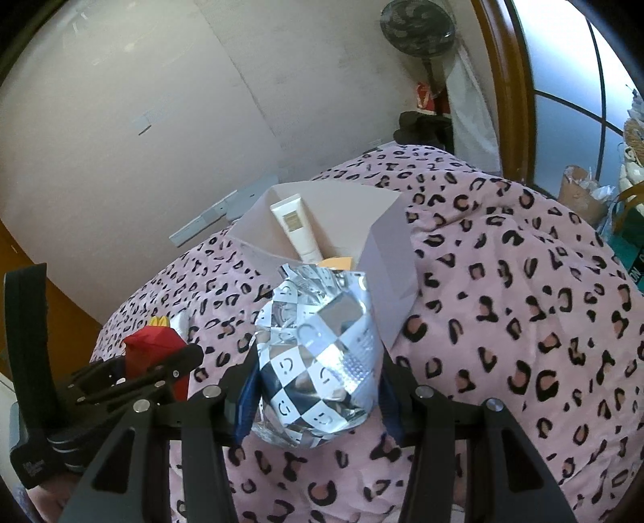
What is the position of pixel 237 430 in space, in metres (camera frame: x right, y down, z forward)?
(-0.026, 0.049, 0.066)

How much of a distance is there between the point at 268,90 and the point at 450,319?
4.012 ft

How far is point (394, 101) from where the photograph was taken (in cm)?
108.5

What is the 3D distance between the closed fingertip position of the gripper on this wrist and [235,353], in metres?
0.302

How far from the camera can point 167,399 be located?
0.105 m

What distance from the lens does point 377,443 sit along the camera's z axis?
0.229 meters

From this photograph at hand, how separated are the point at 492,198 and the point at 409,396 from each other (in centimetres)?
42.0

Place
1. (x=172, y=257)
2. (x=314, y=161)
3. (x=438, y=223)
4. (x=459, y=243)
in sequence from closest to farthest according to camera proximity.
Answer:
(x=459, y=243) < (x=438, y=223) < (x=314, y=161) < (x=172, y=257)

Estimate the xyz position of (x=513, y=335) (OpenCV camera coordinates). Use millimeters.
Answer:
(242, 70, 229)

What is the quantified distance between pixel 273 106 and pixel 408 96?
0.773 meters

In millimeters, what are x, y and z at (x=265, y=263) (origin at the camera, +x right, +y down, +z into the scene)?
(-59, -17, 279)

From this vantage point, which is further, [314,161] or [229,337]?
[314,161]

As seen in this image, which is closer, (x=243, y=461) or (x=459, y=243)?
(x=243, y=461)

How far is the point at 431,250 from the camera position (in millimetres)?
360

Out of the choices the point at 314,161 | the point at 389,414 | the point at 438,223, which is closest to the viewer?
the point at 389,414

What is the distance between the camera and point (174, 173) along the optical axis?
1.055 meters

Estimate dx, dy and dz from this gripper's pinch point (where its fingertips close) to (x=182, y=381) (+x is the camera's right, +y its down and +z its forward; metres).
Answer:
(-0.100, 0.040, 0.023)

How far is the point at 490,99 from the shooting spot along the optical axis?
0.718 m

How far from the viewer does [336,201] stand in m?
0.280

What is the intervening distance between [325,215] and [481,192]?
0.288 metres

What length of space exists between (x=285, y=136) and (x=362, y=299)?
126.5cm

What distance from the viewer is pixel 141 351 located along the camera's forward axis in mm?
142

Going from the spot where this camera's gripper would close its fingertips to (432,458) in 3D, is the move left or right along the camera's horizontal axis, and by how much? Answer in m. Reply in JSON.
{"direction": "right", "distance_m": 0.029}

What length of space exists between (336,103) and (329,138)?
0.203m

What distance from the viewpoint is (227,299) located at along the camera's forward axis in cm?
47.1

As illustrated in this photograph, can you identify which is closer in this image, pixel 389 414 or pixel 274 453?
pixel 389 414

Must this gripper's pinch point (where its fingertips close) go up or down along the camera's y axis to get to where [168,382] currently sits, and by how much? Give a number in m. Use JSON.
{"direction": "down", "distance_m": 0.021}
